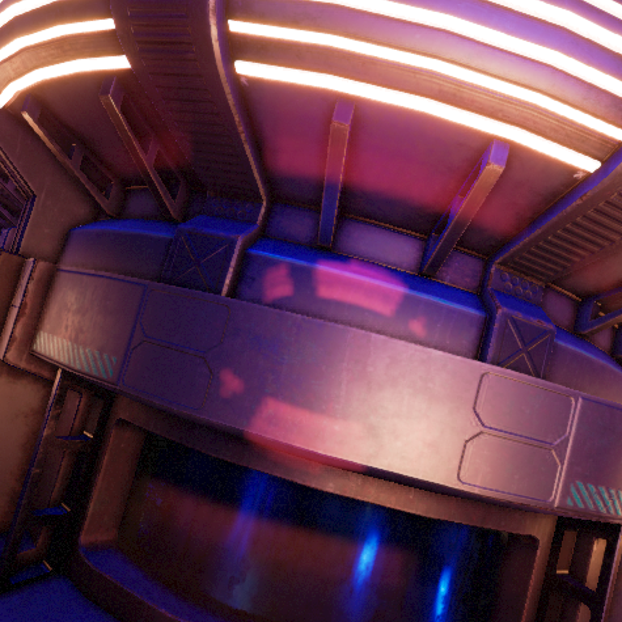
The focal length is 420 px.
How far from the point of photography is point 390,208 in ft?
8.40

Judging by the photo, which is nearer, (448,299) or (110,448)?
(448,299)

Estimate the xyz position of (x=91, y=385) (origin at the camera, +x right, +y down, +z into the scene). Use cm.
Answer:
(-162, 57, 317)

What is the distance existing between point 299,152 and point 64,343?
1.91 m

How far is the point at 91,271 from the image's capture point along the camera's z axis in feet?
9.35

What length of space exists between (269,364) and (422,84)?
147cm

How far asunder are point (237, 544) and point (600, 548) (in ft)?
8.63

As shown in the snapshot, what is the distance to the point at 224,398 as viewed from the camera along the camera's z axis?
7.20ft

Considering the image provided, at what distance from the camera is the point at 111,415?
3246 millimetres

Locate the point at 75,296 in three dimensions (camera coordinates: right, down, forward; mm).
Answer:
(-1541, -75, 2893)

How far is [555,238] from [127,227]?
2.76 metres

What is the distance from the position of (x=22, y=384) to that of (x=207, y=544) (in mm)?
1955

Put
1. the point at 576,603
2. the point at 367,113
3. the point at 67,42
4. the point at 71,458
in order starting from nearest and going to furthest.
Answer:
the point at 367,113, the point at 67,42, the point at 576,603, the point at 71,458

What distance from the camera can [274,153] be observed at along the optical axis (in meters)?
2.49

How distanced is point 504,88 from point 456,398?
1.41 m

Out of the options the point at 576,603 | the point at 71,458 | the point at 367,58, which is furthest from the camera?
the point at 71,458

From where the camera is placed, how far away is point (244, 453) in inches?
104

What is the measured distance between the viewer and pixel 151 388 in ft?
7.71

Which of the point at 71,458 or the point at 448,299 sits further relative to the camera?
the point at 71,458

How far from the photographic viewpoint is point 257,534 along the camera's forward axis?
2703 mm

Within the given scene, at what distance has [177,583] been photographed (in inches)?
110

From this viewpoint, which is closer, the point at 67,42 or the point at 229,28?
the point at 229,28

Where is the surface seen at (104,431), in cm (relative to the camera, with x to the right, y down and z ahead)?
(-158, 94, 325)
